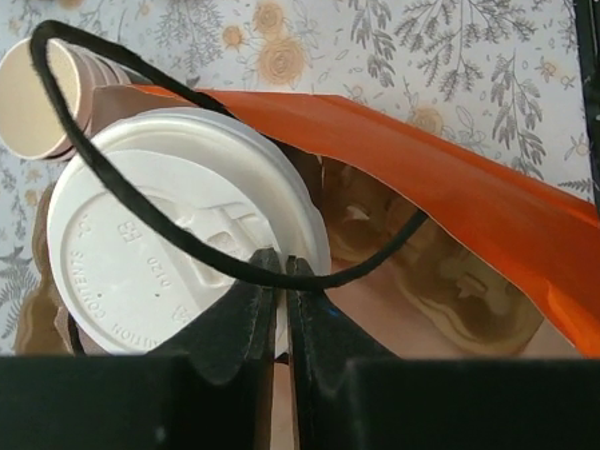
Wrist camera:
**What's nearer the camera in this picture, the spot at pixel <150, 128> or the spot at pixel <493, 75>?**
The spot at pixel <150, 128>

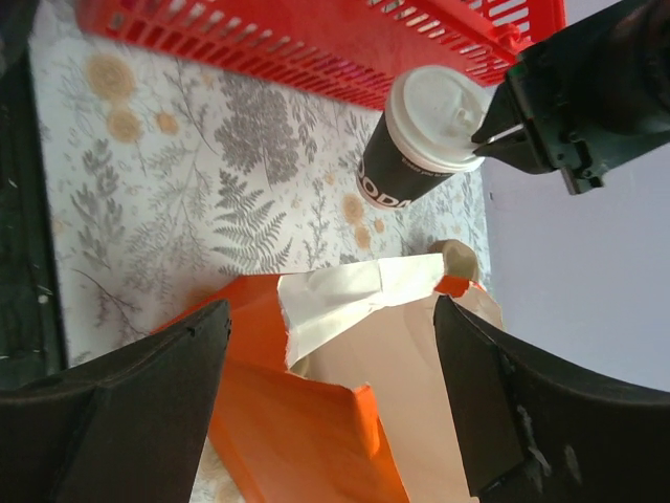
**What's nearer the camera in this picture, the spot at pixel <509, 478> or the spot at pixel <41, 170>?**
The spot at pixel <509, 478>

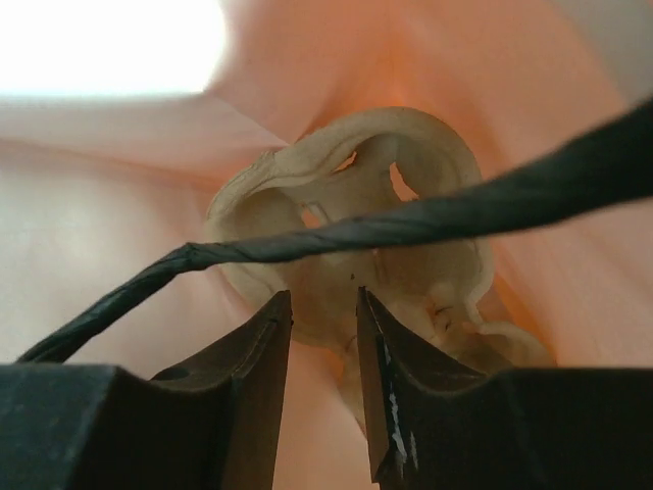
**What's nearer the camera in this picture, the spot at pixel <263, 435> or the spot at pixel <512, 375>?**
The spot at pixel <512, 375>

